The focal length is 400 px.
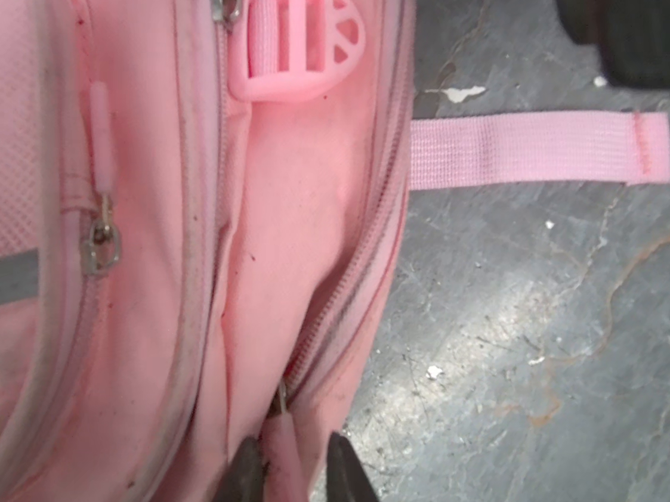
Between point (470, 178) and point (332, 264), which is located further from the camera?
point (470, 178)

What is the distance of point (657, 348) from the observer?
17.2 centimetres

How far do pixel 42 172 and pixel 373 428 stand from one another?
0.137 m

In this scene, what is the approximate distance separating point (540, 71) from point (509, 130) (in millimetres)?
27

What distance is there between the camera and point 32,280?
0.081m

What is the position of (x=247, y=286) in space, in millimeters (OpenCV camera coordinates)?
(-22, 8, 100)

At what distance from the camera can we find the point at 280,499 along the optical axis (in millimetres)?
94

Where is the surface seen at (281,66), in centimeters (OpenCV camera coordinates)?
(-1.5, -4.7, 10.5)

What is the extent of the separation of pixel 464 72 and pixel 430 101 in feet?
0.059

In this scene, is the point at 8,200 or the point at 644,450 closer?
the point at 8,200

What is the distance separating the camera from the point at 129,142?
0.095m

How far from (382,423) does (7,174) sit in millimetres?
144

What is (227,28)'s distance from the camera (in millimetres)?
100

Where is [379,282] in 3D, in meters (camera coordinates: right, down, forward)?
(0.011, 0.008, 0.109)

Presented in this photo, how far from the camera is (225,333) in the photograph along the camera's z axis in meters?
0.097

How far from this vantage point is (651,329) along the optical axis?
0.171 metres

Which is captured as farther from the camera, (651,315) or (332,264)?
(651,315)

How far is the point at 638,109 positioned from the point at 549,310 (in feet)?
0.276

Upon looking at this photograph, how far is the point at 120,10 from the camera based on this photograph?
0.322 ft

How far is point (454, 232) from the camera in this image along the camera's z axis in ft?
0.537

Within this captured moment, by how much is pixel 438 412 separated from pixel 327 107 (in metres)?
0.117
